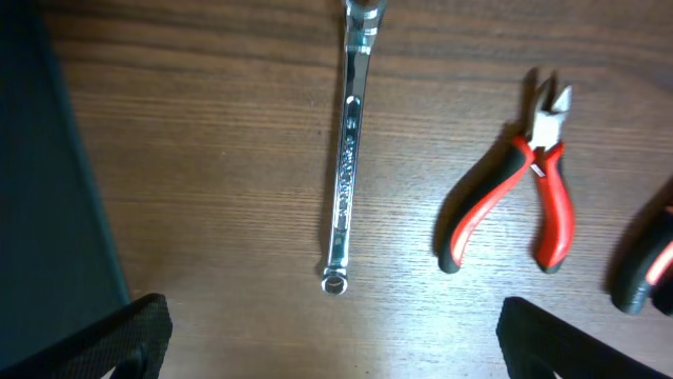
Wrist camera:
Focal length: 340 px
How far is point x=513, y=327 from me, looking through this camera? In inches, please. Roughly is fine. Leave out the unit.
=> 3
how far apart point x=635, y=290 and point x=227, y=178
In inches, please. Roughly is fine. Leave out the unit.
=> 10
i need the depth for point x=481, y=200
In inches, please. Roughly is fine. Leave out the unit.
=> 7
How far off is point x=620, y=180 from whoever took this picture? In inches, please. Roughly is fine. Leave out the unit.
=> 7
